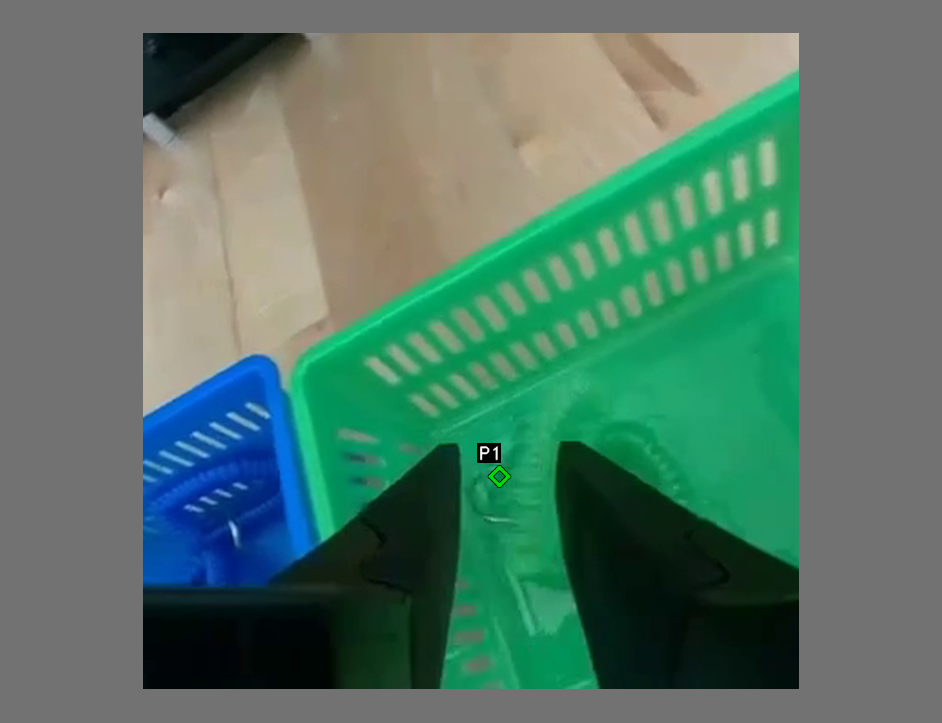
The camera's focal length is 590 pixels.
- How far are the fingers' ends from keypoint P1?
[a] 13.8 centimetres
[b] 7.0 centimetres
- [b] 7.0 centimetres
